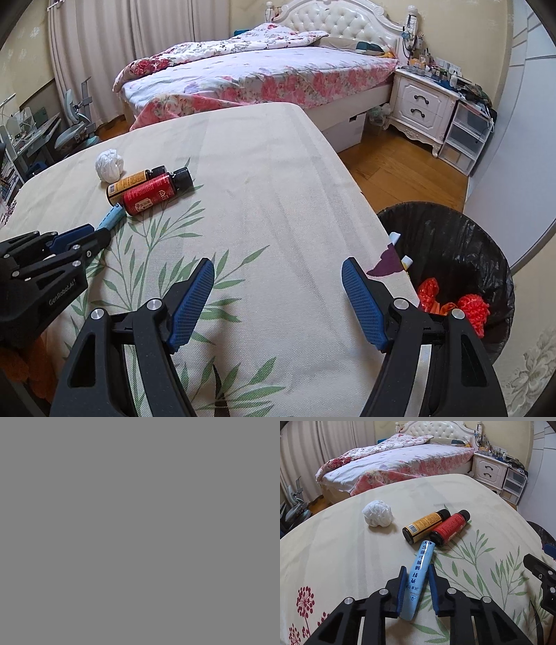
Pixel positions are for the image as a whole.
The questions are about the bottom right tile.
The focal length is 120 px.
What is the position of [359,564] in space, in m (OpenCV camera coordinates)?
(-0.077, 0.040, 0.134)

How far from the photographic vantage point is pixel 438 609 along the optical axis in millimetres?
62

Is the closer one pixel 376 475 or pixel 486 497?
pixel 486 497

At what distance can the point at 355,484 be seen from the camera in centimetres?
39.9

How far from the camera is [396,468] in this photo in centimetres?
50.2

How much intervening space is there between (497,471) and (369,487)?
5.563ft

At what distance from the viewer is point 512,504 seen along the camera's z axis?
1321 millimetres

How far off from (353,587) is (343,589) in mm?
15

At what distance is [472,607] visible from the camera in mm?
62

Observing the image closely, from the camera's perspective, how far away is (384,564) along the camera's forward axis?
0.437ft

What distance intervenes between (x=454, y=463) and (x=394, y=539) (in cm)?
110.9

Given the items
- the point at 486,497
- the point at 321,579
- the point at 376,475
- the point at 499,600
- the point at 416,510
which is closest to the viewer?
the point at 499,600

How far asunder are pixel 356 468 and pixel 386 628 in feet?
2.436

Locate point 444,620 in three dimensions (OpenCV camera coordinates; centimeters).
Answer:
(2.5, 8.3, 8.6)

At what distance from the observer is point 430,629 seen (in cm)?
8.1

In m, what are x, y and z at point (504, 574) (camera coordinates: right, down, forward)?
(0.110, 0.050, 0.110)

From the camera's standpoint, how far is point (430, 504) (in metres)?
0.211

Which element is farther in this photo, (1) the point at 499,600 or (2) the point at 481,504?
(2) the point at 481,504

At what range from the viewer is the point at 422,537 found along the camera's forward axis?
0.146 meters

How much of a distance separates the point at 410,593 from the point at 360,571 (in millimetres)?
71

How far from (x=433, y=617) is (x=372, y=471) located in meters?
0.461

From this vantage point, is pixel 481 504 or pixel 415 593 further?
pixel 481 504

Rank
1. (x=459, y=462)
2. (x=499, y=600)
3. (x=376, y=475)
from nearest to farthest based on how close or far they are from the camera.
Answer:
(x=499, y=600) < (x=376, y=475) < (x=459, y=462)
